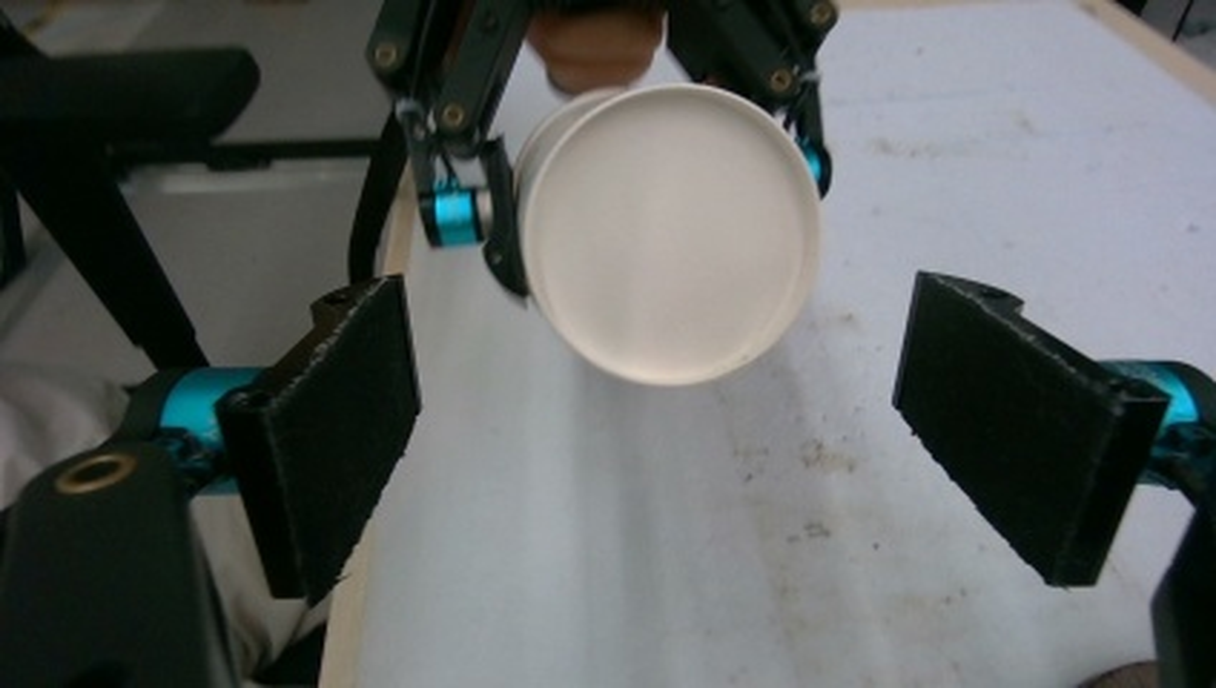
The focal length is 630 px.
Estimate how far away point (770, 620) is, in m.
0.207
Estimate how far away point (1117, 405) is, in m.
0.068
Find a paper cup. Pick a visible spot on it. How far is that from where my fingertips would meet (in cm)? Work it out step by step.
Where the fingertips would meet: pixel (656, 379), depth ≈ 11.2 cm
Paper cup: pixel (669, 193), depth ≈ 11.5 cm
Forward = object depth - fingertip depth = 11.5 - 11.2 = 0.3 cm
Right of the fingertips ≈ 0.3 cm
Down from the fingertips ≈ -3.4 cm
Total distance = √(forward² + right² + down²) = √(0.3² + 0.3² + (-3.4)²) = 3.4 cm
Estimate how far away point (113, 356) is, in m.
1.134
